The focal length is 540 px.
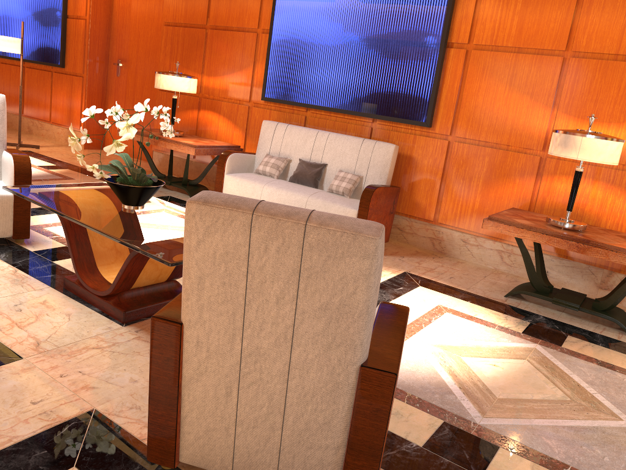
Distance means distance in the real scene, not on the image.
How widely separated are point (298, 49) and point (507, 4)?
2.11 metres

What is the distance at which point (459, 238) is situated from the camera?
4.97m

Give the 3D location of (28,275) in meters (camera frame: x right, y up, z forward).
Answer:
(-1.68, -0.36, 3.20)

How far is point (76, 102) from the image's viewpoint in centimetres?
799

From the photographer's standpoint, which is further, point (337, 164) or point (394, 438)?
point (337, 164)

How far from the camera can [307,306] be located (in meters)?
1.46

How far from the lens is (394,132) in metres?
5.18

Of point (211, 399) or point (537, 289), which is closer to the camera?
point (211, 399)

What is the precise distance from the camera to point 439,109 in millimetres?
4909

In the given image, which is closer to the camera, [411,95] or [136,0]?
[411,95]

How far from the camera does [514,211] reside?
427 centimetres

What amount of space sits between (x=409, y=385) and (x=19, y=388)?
1.67 m

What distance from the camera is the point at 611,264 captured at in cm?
426

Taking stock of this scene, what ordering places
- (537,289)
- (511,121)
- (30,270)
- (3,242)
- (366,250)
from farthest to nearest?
(511,121) > (537,289) > (3,242) > (30,270) > (366,250)

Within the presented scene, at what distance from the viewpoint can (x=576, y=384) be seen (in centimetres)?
282

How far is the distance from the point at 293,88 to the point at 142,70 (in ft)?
9.87

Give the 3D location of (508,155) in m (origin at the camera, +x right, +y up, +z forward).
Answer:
(1.66, 0.49, 4.61)

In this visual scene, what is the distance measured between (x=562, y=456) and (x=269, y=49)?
480 centimetres

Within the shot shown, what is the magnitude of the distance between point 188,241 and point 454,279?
10.6 feet

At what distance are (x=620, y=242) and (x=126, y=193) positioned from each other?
124 inches

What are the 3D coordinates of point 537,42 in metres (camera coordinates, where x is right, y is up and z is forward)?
(1.82, 1.39, 4.40)

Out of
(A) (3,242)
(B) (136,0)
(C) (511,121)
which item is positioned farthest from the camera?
(B) (136,0)

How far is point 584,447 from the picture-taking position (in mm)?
2265
